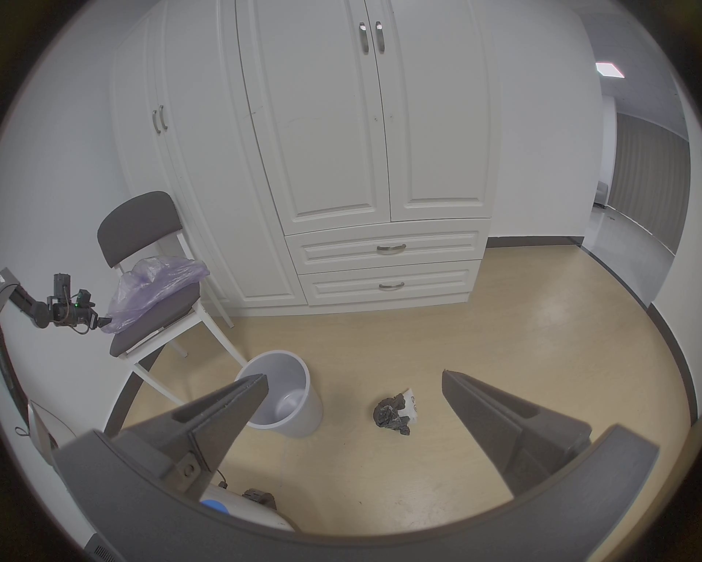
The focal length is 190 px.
Question: How far is point column 312, row 191 from where the picture was taken?
A: 30.1 cm B: 58.9 cm C: 115.3 cm
Answer: B

Question: camera to point column 517, row 367 distance pls
A: 55.4 cm B: 118.0 cm
Answer: A

Question: depth from camera for point column 477, row 297
A: 56.0 cm B: 88.6 cm
Answer: B

